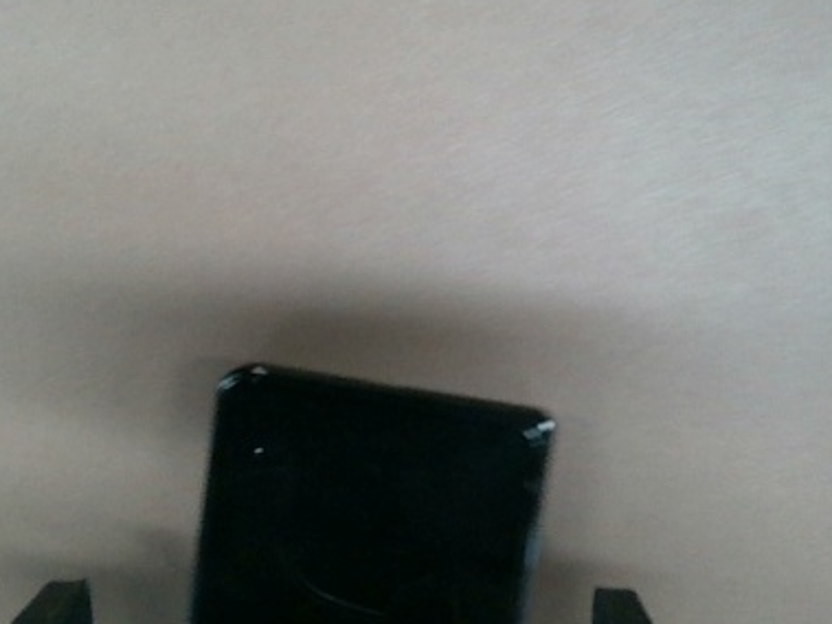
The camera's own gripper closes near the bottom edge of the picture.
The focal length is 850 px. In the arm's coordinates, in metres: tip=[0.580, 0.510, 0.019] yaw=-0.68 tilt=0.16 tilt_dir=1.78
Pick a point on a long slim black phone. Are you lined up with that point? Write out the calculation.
Long slim black phone: at (358, 600)
Going straight down, the gripper lands at: (362, 577)
Gap right in the image ~ -0.001 m
Gap up in the image ~ -0.006 m
Image right, in the arm's axes = (cos(yaw), sin(yaw)) = (cos(-0.68), sin(-0.68)) = (0.778, -0.629)
Image up, in the arm's axes = (-sin(yaw), cos(yaw)) = (0.629, 0.778)
Move = gap right * image right + gap up * image up = -0.001 * (0.778, -0.629) + (-0.006) * (0.629, 0.778) = (-0.005, -0.004) m
Goal = tip + move = (0.580, 0.510) + (-0.005, -0.004) = (0.575, 0.506) m
Length of the move = sqrt((-0.005)**2 + (-0.004)**2) = 0.006 m
Lined up (within 0.02 m)? 0.006 < 0.02, so yes
